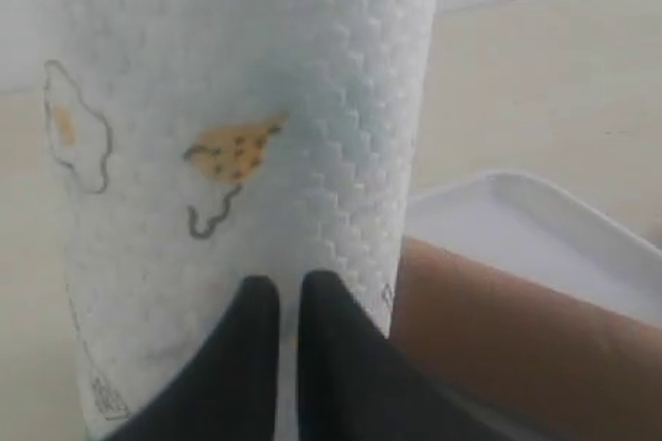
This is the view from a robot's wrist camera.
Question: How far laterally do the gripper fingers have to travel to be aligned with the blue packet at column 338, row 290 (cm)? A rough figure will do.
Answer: I can't find the blue packet in this picture.

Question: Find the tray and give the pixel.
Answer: column 525, row 207

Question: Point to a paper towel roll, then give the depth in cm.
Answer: column 248, row 69, 11 cm

